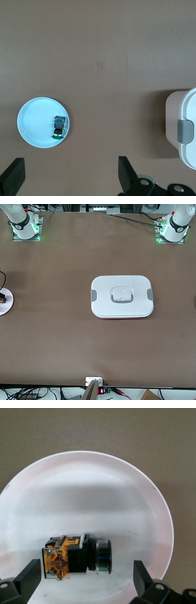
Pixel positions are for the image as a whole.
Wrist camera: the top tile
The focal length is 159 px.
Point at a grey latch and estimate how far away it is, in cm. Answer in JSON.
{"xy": [185, 131], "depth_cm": 41.5}
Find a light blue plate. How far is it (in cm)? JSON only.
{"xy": [36, 122], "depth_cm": 57.4}
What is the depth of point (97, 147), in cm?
58.4
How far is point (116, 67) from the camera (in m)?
0.550
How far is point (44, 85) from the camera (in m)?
0.560
